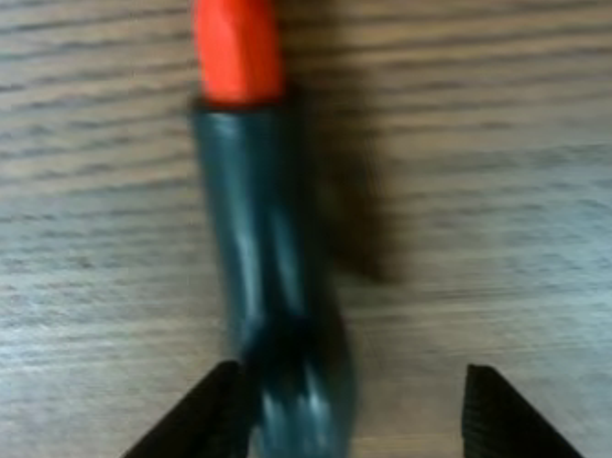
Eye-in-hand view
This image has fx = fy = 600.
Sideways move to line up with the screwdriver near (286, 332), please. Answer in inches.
0.4 inches left
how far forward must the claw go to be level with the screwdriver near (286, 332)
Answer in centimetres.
~0.5 centimetres
